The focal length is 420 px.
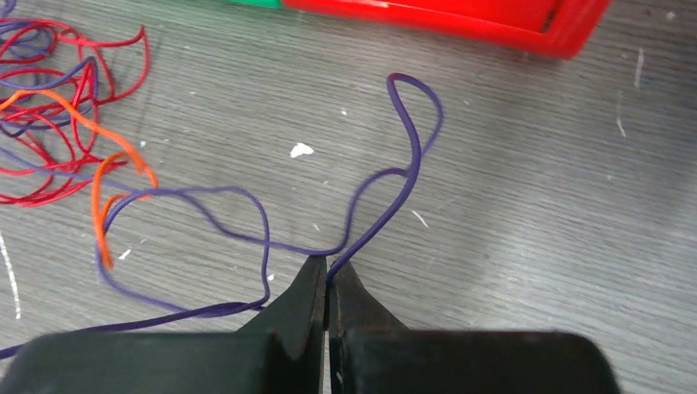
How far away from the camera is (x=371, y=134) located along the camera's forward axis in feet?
0.648

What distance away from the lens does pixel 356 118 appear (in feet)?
0.652

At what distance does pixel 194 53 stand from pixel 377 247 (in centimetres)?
13.3

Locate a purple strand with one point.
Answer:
[267, 244]

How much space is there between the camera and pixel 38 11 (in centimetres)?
22.0

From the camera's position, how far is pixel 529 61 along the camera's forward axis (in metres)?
0.191

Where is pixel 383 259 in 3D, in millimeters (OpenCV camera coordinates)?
(16, 30, 195)

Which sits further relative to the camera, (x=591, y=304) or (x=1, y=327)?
(x=1, y=327)

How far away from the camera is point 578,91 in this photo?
0.188 metres

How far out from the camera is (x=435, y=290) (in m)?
0.192

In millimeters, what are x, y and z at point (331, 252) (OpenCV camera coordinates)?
(-8, 26, 197)

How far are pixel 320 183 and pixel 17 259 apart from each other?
17.2cm

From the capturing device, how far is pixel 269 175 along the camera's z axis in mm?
202

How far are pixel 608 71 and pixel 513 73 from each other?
0.130 ft

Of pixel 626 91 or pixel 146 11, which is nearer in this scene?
pixel 626 91

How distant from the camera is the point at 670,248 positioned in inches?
7.14

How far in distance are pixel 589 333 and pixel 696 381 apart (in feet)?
0.152
